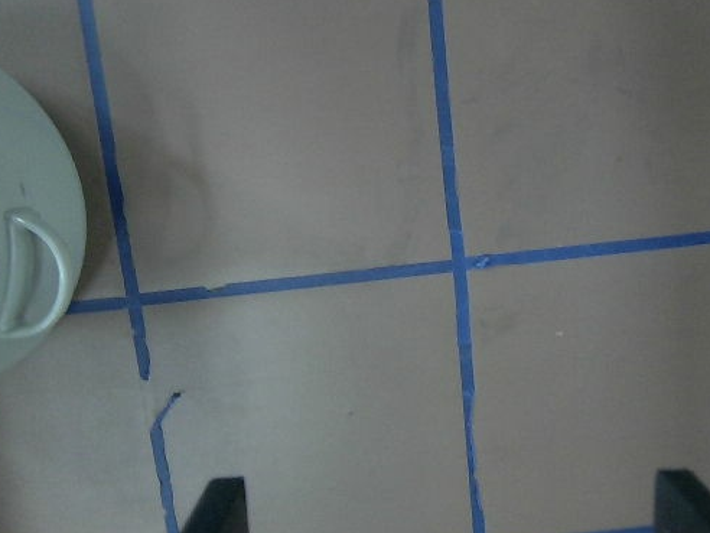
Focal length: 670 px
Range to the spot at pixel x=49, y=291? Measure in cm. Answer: 42.2 centimetres.
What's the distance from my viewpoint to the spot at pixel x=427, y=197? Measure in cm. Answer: 49.0 centimetres.
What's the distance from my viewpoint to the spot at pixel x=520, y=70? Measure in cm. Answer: 46.6 centimetres.
